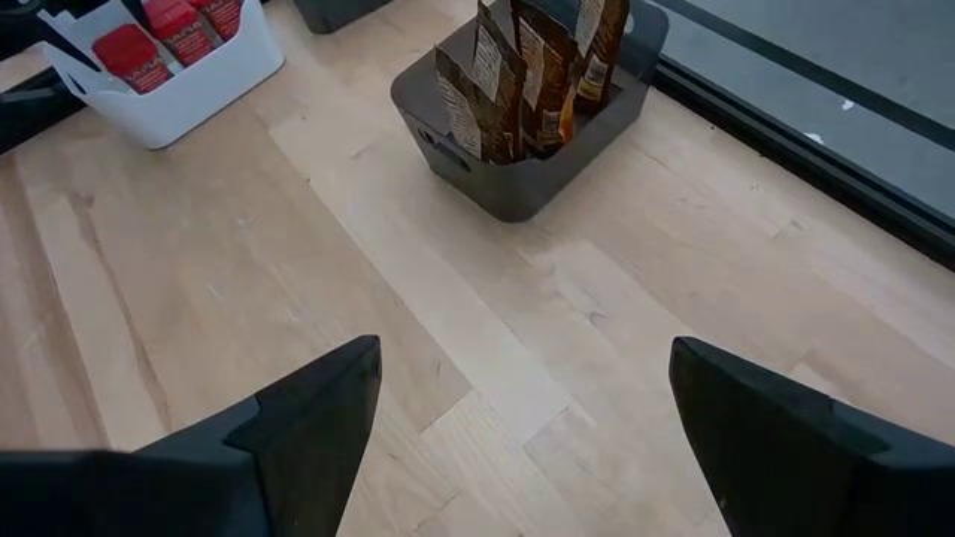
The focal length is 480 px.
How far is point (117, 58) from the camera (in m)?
0.447
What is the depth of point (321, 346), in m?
0.368
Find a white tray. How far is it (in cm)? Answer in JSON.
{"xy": [160, 114], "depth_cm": 47.1}
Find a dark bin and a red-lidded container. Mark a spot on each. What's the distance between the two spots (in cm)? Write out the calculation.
Dark bin: at (512, 188), depth ~ 34.7 cm
Red-lidded container: at (124, 49), depth ~ 44.7 cm
Offset in the image plane ~ 38.5 cm
Depth offset = 44.7 - 34.7 = 10.0 cm
Straight-line distance = sqrt(offset in the image plane**2 + depth offset**2) = sqrt(38.5**2 + 10.0**2) = 39.8 cm
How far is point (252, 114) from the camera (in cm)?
50.9
